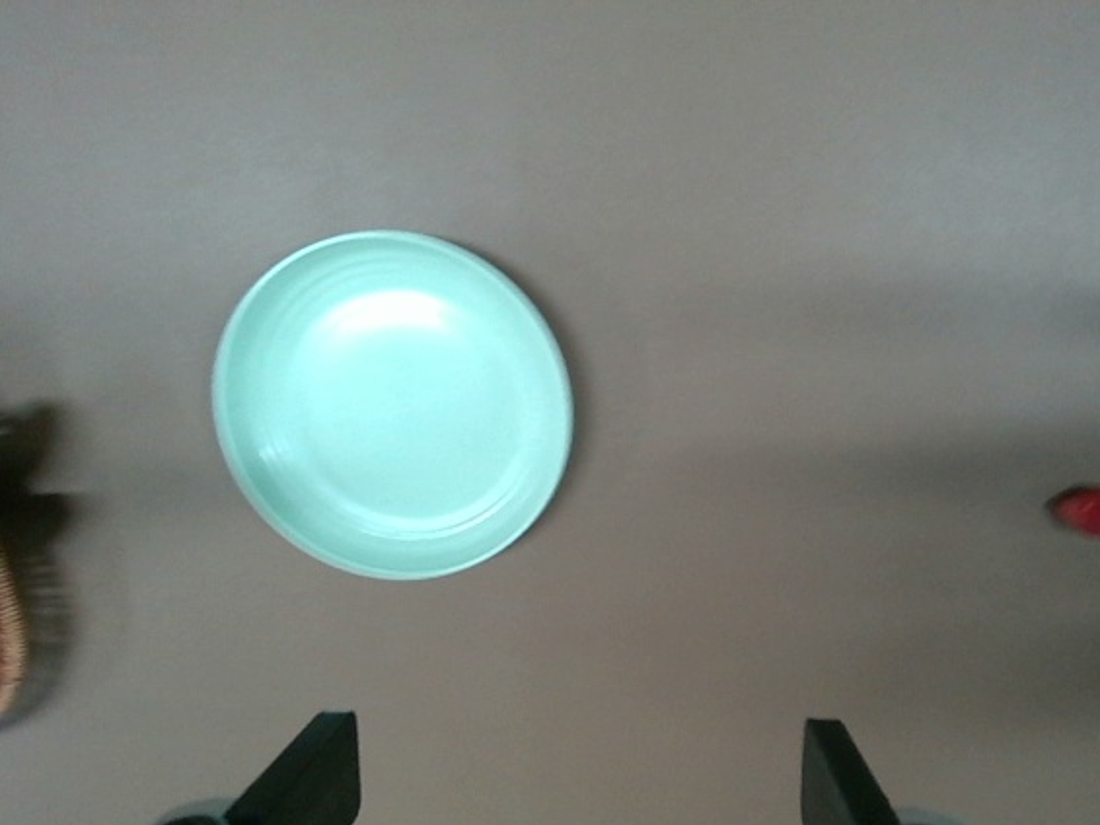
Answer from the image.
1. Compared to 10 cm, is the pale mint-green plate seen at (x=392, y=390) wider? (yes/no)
yes
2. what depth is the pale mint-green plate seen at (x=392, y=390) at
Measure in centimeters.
Its depth is about 44.2 cm.
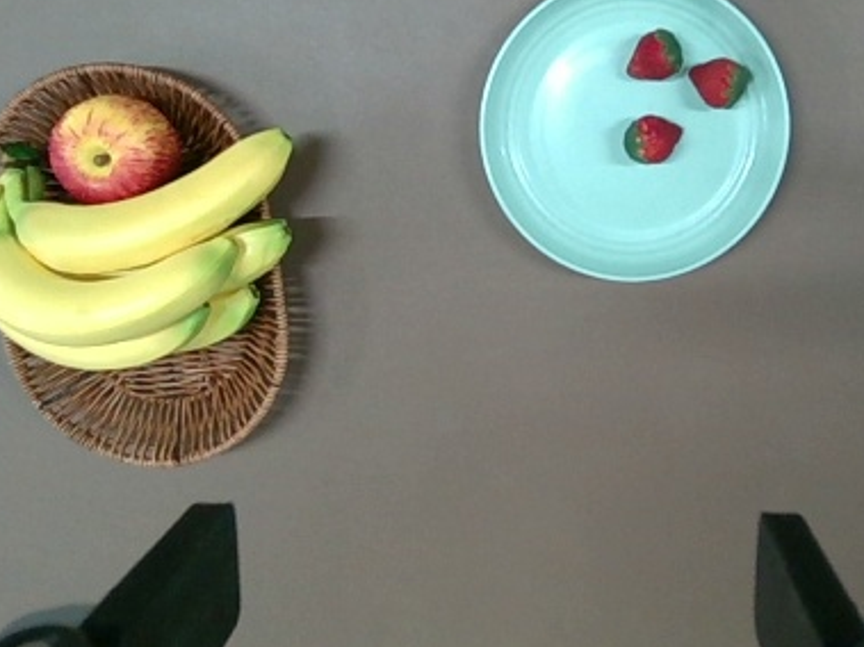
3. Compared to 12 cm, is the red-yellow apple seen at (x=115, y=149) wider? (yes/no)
no
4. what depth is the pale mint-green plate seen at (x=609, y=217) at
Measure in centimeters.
Its depth is about 60.0 cm.
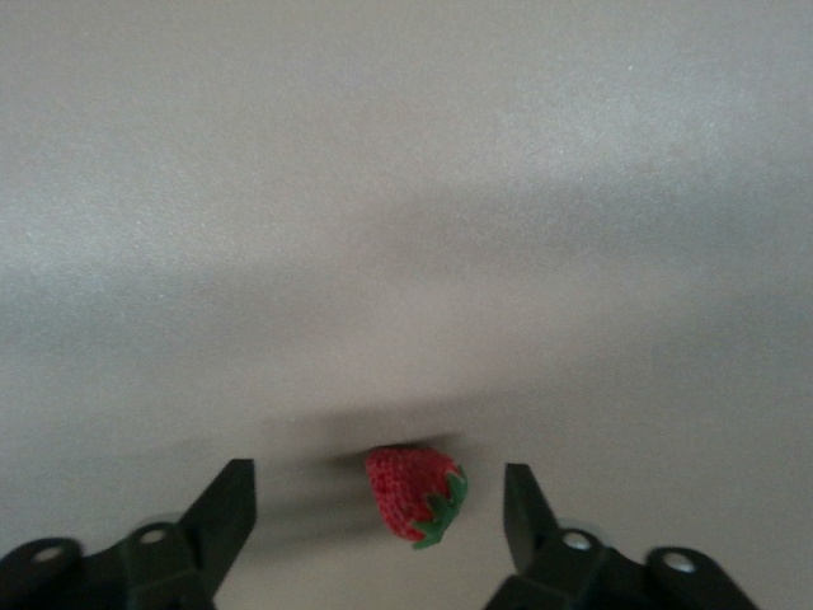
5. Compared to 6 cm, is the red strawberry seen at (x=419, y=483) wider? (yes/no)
no
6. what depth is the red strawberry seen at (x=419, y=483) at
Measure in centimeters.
Its depth is about 16.2 cm.
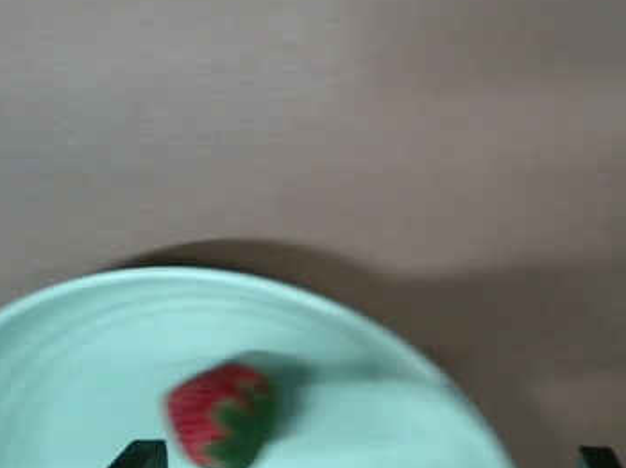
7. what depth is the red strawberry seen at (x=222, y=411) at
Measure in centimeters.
Its depth is about 18.9 cm.
